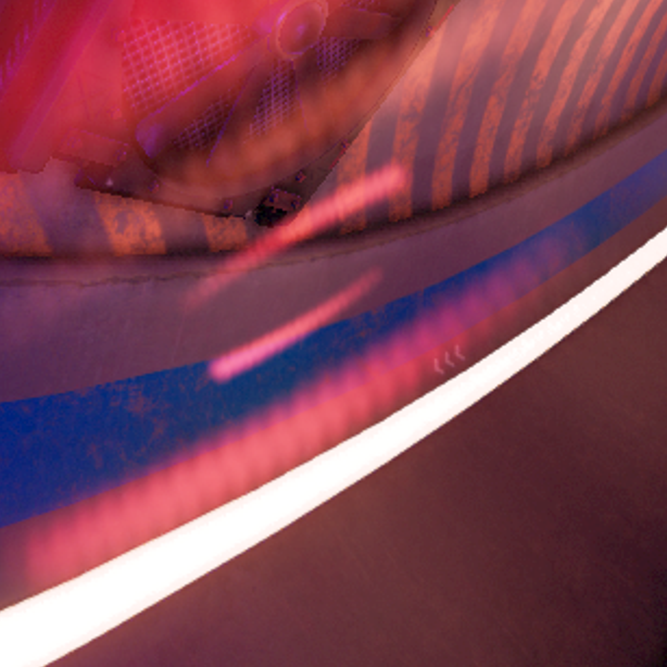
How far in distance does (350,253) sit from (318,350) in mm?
2141

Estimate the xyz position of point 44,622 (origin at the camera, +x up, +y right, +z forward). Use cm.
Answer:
(-371, -377, 908)

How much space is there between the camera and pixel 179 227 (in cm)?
1074

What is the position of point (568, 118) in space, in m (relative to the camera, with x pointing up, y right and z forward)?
(6.38, 6.82, 20.44)

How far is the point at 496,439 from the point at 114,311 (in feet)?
35.4

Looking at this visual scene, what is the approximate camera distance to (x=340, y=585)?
12.2m

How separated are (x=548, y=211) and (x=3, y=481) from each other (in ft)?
57.1

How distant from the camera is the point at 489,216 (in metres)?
18.7

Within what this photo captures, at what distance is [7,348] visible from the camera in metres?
8.39

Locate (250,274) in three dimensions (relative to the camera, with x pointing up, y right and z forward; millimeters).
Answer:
(1061, -1477, 12015)

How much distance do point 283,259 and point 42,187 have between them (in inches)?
202

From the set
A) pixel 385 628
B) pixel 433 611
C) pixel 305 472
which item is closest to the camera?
pixel 385 628

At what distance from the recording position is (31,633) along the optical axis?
8884 mm

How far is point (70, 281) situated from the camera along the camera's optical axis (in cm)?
888

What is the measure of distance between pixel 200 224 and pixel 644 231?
1893cm

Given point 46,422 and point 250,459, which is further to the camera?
point 250,459

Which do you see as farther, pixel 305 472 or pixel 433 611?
pixel 305 472

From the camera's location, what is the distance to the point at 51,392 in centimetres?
925

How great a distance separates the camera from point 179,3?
7109 mm

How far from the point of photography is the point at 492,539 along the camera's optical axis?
15.0 metres

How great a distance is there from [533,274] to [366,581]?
11985 mm

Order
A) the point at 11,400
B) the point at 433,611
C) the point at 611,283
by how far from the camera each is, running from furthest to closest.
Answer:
the point at 611,283, the point at 433,611, the point at 11,400

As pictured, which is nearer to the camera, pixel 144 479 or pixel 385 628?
pixel 144 479
